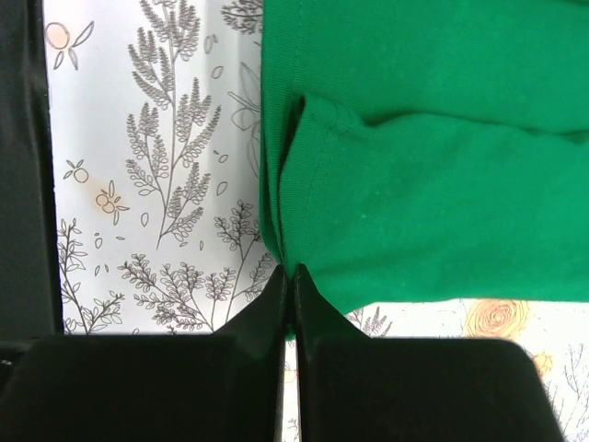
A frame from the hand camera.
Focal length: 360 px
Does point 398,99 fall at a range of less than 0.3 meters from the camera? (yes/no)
yes
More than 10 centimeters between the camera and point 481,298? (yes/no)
yes
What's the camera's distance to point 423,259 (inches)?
7.1
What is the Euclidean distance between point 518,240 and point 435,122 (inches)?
3.2
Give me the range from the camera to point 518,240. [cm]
18.7
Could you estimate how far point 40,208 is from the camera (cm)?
15.2
